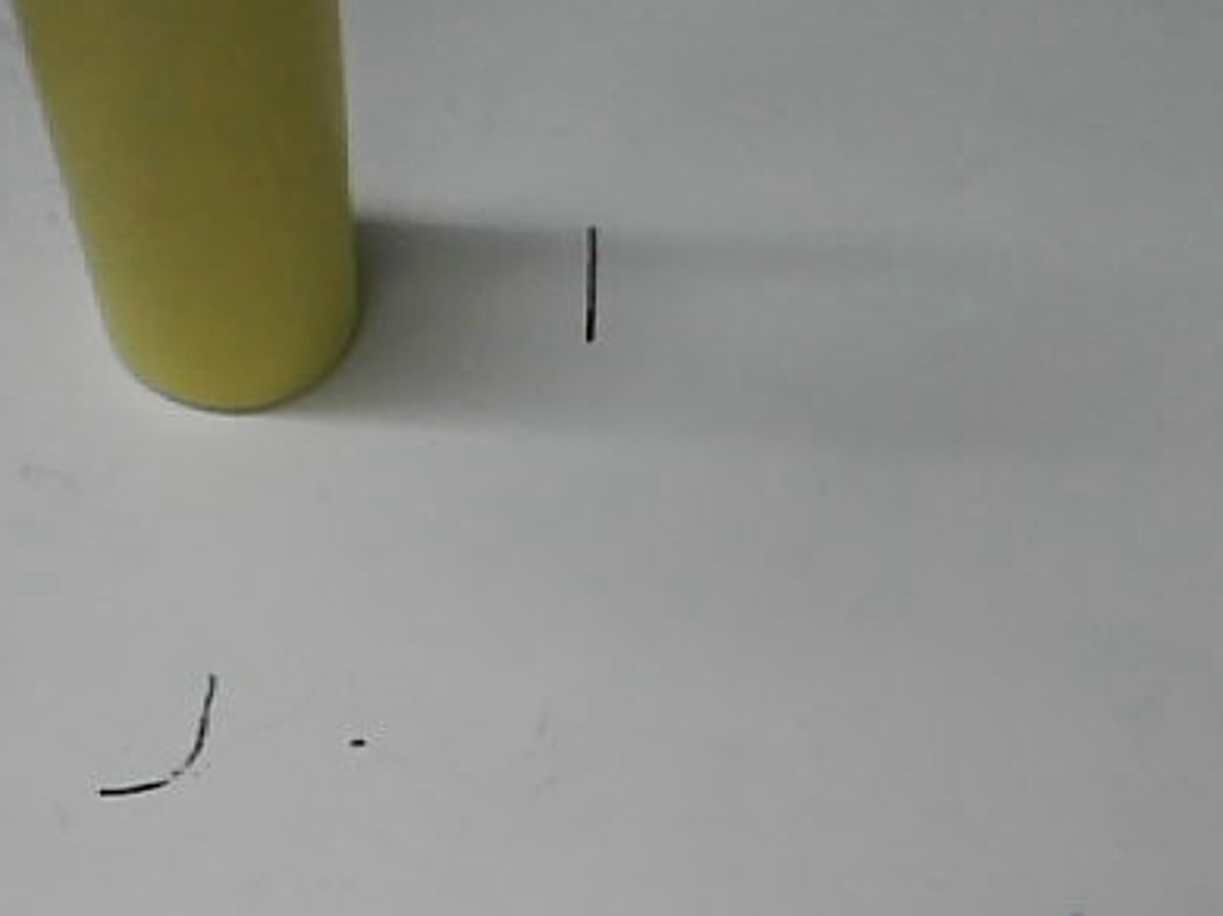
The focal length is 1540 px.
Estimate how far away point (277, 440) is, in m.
0.38
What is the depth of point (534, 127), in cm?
43.4
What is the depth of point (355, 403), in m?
0.39
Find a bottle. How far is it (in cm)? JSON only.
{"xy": [189, 79], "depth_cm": 28.9}
